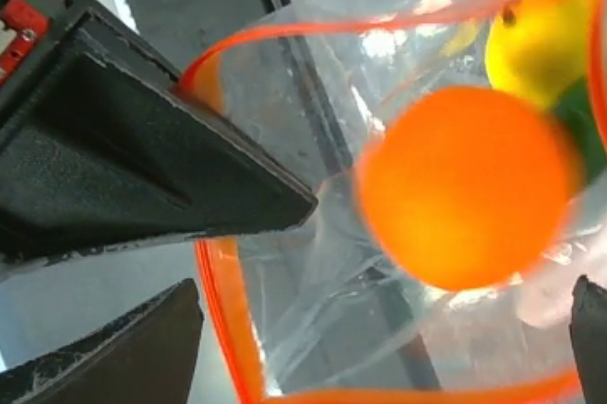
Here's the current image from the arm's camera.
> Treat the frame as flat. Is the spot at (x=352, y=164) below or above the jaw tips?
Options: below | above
above
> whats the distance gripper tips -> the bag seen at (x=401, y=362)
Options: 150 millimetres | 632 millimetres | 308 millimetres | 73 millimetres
308 millimetres
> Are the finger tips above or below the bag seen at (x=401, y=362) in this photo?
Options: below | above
above
